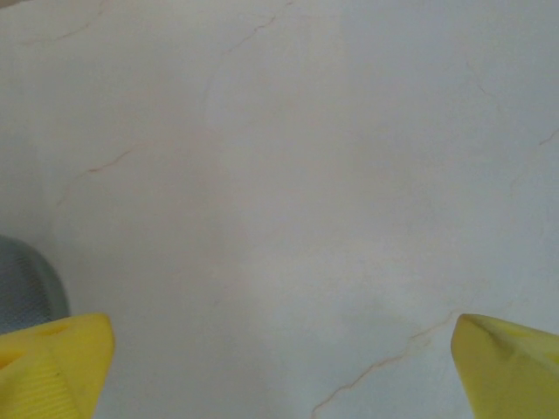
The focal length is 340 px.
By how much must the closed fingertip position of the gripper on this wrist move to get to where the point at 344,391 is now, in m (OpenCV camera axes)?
(0.039, 0.076, 0.111)

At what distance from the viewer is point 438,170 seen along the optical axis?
9.05 inches

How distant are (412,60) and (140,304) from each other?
0.272 metres

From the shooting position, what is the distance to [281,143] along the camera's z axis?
26.2cm

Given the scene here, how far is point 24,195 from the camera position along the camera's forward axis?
30.5 centimetres

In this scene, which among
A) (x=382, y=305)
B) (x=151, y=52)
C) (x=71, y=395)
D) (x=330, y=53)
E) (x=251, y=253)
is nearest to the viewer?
(x=71, y=395)

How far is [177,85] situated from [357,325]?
245mm

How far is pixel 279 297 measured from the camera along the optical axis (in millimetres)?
229

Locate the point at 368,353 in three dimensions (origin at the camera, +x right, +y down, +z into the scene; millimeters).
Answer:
(55, 87, 208)

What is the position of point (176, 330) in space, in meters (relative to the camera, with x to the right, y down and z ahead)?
(-0.070, 0.084, 0.238)

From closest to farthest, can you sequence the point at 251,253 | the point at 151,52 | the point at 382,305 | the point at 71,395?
1. the point at 71,395
2. the point at 382,305
3. the point at 251,253
4. the point at 151,52

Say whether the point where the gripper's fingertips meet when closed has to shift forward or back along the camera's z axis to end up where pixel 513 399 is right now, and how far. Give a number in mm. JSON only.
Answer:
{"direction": "back", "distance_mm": 22}

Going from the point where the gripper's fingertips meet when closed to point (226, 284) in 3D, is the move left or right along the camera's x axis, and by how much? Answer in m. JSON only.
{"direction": "left", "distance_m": 0.037}

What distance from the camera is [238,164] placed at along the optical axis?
265 mm

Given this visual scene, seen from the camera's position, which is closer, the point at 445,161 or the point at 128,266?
the point at 445,161

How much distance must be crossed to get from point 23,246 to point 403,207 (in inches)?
11.73

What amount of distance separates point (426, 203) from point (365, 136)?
2.53 inches

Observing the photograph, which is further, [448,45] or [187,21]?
[187,21]

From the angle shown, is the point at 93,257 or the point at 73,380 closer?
the point at 73,380

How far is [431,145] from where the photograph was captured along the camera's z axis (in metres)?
0.236

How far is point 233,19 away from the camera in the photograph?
1.015ft

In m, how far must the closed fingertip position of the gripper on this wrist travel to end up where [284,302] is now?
0.137

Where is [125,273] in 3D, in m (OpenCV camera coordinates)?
(-0.116, 0.049, 0.260)

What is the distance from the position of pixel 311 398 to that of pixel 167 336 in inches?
4.16

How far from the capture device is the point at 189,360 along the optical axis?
230 mm

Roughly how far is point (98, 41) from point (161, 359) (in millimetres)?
309

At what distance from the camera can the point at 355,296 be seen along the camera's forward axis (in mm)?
219
